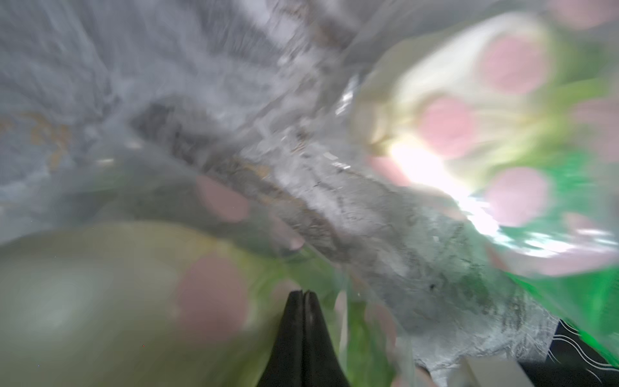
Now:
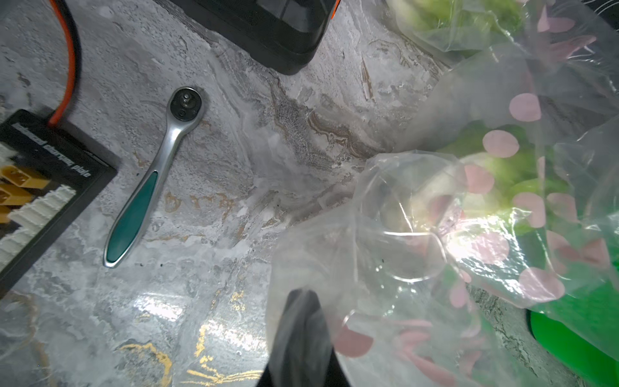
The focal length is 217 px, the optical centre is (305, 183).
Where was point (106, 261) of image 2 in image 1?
out of view
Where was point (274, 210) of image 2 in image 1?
[172, 142]
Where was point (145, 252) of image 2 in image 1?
out of view
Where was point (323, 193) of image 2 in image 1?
[265, 110]
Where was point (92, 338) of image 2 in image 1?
out of view
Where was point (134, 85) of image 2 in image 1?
out of view
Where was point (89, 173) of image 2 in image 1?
out of view
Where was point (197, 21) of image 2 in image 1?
out of view
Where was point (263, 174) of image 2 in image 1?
[134, 69]
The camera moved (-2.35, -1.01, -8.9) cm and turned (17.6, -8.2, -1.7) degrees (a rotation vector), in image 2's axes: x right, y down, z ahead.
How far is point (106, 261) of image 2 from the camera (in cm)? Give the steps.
Same point in image 1: out of view, so can't triangulate
Depth by eye: about 16.1 cm
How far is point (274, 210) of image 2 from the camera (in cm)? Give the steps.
Same point in image 1: (172, 142)
Lens distortion: small
With the camera's turn undone = (172, 142) rotated by (-17.6, 8.2, 1.7) degrees = (213, 207)
Parallax in x = 213 - 274 = -61 px
Pixels from centre = 213 - 305 = -92 px
Depth = (focal length * move right - pixels from centre * move ahead) / parallax = (217 * (-2.35) - (-92) * (-8.9)) / (-61) = (-509.95 - 818.8) / (-61) = -1328.75 / (-61) = 21.8 cm
